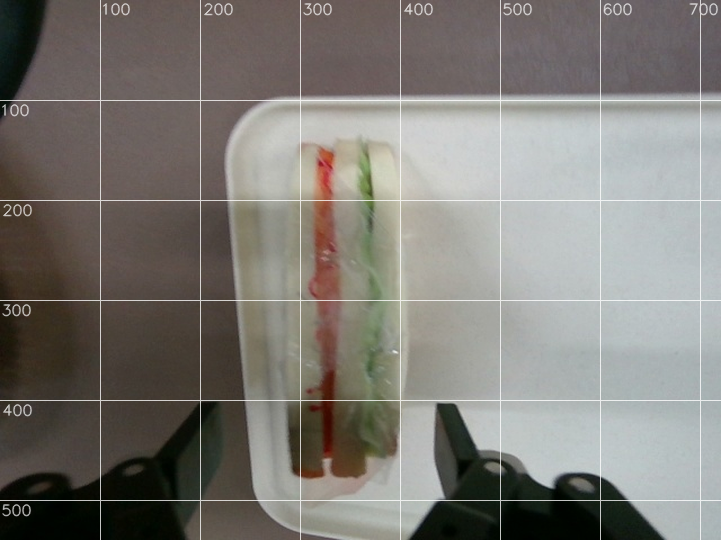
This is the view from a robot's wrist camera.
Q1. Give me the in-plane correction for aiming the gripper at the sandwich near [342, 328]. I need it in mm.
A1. 4 millimeters right, 30 millimeters up

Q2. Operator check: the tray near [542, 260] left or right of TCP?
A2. right

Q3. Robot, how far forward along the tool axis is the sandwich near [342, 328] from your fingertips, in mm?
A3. about 15 millimeters

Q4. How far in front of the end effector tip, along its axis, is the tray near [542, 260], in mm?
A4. about 62 millimeters

